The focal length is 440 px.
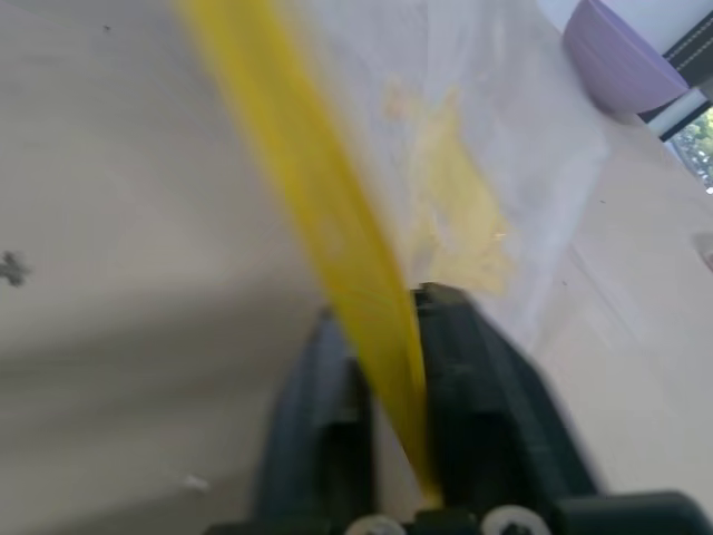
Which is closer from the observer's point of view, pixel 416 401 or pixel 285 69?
pixel 416 401

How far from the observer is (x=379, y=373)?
0.066m

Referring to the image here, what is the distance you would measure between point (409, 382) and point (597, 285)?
0.166 metres

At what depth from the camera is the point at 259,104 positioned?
0.094 metres

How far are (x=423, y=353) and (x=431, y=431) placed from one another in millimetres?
11

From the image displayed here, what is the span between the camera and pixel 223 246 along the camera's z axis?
101mm

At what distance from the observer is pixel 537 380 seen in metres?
0.066

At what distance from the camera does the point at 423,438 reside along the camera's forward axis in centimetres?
6.6

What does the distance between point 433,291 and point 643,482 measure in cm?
11.9

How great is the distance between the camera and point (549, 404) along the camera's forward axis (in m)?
0.064

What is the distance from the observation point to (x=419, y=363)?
0.222 ft

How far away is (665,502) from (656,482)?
0.421 feet

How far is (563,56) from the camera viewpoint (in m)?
0.416

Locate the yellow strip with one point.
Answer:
(324, 235)

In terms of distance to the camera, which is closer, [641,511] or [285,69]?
[641,511]

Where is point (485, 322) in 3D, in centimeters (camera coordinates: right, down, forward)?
(2.2, 0.9, 7.3)

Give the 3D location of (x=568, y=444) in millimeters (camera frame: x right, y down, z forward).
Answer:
(31, 25, 62)
